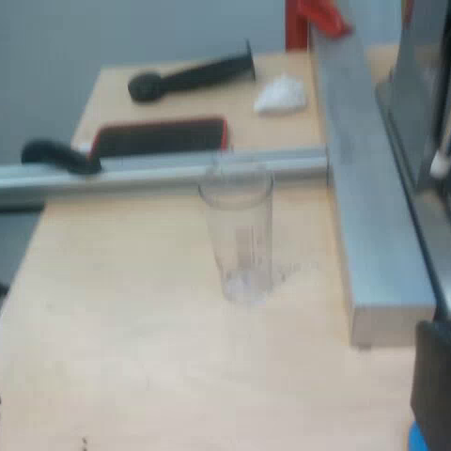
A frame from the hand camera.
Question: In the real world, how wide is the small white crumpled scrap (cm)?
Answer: 5.1 cm.

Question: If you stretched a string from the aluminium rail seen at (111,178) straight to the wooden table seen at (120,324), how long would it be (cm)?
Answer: 16.7 cm.

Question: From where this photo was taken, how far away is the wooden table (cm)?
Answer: 46.0 cm.

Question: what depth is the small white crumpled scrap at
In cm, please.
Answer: 63.6 cm.

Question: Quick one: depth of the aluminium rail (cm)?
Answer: 56.3 cm.

